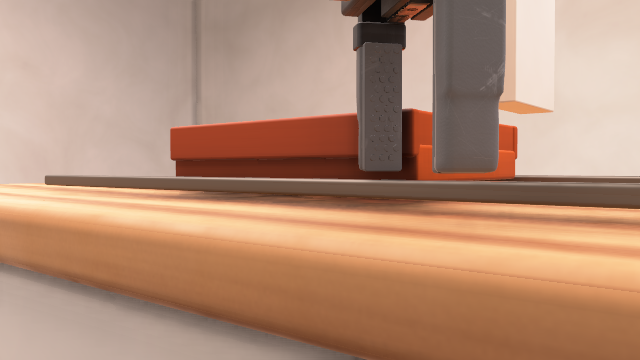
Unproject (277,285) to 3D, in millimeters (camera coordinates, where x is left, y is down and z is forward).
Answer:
(11, 28, 143)

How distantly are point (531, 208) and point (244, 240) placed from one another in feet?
0.44

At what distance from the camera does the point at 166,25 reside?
3386 mm

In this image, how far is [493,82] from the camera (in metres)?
0.15

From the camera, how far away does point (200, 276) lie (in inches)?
6.40

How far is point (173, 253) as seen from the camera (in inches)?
6.73

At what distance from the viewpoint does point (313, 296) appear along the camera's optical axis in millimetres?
135

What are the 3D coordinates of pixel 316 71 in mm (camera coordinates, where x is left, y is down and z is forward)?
(19, -588, 2933)

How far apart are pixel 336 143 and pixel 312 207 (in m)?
0.05

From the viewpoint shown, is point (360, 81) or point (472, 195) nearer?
point (472, 195)

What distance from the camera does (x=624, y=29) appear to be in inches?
79.11

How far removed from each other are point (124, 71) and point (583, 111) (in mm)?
2440

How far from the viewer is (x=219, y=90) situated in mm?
3430

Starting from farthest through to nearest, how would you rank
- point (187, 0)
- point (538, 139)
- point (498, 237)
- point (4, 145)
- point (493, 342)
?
point (187, 0), point (4, 145), point (538, 139), point (498, 237), point (493, 342)

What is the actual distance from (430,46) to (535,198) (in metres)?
2.44

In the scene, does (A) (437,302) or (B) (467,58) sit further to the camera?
(B) (467,58)

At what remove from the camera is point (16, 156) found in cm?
270.9

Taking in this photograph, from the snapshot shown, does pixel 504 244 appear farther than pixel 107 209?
No

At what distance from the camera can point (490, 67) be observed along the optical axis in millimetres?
154

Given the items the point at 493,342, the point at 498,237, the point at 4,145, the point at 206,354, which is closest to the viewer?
the point at 493,342

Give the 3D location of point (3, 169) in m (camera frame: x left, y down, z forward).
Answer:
(1.556, -0.052, 2.663)

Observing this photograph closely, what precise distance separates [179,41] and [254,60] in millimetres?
586

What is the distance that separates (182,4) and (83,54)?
2.585 feet
